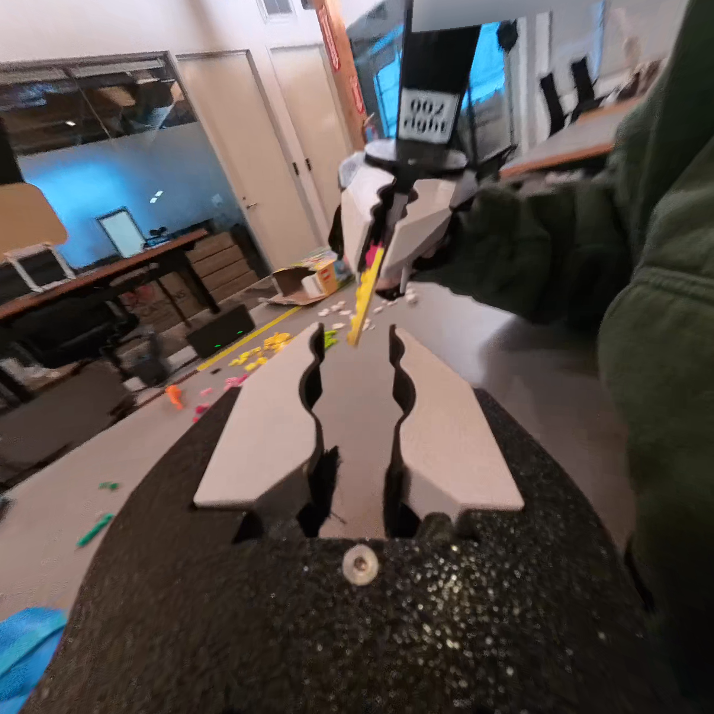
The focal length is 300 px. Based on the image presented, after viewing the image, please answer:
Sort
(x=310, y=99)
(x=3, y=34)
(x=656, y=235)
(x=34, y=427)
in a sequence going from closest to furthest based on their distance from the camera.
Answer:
(x=656, y=235)
(x=34, y=427)
(x=3, y=34)
(x=310, y=99)

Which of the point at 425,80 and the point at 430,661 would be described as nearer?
the point at 430,661

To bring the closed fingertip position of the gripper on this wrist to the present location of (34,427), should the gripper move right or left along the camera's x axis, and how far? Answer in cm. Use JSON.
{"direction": "left", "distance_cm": 53.3}

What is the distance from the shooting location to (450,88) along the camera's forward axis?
0.644 ft

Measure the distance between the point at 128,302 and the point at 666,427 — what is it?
13.819 ft

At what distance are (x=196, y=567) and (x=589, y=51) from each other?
7440 mm

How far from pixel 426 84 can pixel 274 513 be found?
0.26 meters

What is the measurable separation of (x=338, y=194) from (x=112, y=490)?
17.309 ft

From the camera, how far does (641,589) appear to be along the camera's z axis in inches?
5.79

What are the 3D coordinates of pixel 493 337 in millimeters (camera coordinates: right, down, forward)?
(162, -23, 357)

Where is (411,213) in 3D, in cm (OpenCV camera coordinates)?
(2.9, -7.5, 15.7)

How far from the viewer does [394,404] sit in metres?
0.31

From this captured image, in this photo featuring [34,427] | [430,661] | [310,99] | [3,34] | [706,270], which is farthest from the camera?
[310,99]

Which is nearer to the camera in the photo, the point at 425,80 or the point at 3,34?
the point at 425,80

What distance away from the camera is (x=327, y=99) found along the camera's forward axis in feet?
14.38

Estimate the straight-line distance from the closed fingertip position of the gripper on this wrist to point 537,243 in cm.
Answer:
19.5

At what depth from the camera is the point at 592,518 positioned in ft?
0.20

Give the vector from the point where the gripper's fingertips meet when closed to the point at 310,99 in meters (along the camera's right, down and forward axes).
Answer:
(-0.657, -3.602, 4.061)

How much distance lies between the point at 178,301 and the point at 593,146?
4.04 metres

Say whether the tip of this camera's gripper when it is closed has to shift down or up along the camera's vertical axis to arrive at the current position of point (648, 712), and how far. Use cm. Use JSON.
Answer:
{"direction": "down", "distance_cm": 5.9}

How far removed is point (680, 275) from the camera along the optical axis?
126 mm

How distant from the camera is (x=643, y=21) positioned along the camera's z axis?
3477 millimetres

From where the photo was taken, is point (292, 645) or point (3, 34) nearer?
point (292, 645)

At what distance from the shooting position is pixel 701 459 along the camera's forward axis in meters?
0.11

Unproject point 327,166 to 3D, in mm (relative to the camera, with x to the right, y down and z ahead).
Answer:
(-454, -2931, 4598)

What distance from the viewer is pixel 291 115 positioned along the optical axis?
4071mm

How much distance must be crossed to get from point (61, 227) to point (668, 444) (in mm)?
1943
